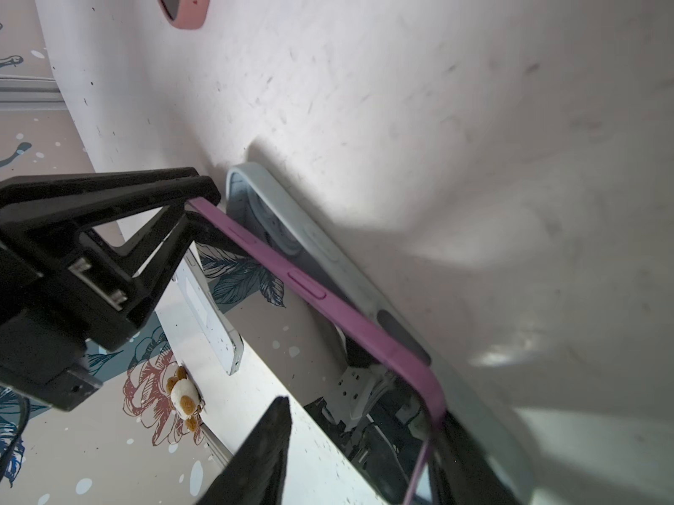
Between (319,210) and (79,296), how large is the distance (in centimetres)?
10.3

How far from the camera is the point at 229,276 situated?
0.14 meters

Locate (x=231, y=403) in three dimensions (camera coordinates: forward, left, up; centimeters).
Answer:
(34.6, 12.2, -16.6)

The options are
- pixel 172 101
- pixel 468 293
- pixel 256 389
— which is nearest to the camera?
pixel 468 293

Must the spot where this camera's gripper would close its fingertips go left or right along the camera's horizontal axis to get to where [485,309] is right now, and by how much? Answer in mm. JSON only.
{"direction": "right", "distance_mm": 32}

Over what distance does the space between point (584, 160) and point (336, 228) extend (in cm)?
7.0

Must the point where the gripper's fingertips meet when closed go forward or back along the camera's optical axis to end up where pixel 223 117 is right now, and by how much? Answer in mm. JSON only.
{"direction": "forward", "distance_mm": 40}

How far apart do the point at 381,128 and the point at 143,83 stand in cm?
21.0

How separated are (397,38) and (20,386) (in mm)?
158

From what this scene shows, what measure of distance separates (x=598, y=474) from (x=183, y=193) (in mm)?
179

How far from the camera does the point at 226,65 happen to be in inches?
4.67

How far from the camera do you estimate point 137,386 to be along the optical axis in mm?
637

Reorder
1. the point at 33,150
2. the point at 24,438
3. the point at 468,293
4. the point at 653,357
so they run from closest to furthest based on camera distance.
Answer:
the point at 653,357 < the point at 468,293 < the point at 24,438 < the point at 33,150

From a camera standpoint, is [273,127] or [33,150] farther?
[33,150]

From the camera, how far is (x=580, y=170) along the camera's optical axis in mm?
47

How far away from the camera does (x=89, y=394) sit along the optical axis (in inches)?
4.87

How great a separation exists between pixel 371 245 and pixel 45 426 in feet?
2.52

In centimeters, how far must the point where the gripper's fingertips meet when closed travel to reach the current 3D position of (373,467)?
3.1

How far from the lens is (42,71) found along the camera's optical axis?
57.5cm

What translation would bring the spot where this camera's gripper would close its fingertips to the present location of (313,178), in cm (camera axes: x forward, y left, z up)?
(0.6, 1.4, 7.4)

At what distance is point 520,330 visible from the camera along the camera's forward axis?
0.07 meters

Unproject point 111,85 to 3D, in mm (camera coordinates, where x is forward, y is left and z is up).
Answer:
(271, 203, 143)

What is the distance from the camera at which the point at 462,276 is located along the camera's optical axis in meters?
0.07

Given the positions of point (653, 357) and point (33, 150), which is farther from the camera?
point (33, 150)

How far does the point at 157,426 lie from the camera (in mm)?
649

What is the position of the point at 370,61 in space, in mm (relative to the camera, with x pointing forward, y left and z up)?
(69, -9, 45)

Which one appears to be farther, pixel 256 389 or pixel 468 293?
pixel 256 389
